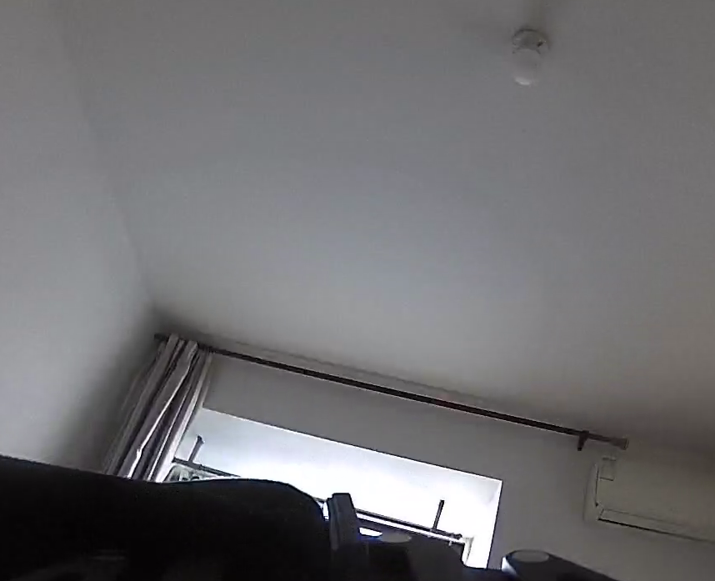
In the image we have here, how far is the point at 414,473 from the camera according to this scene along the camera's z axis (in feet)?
9.551

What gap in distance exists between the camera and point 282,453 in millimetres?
2991

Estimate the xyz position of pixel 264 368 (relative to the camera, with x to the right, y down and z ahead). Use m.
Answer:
(-0.493, 0.408, 3.224)

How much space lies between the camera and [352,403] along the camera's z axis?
10.211 feet

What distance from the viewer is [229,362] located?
10.661 ft

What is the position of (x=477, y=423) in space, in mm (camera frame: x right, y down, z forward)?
(620, 663, 3052)

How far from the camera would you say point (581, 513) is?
271.9cm

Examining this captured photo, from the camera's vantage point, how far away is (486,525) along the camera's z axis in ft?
9.087

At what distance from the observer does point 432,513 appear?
2870 millimetres

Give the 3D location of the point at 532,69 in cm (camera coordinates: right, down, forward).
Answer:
(56.4, -72.7, 185.6)

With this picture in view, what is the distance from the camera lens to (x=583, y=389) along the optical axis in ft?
8.780

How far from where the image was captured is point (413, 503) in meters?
2.892
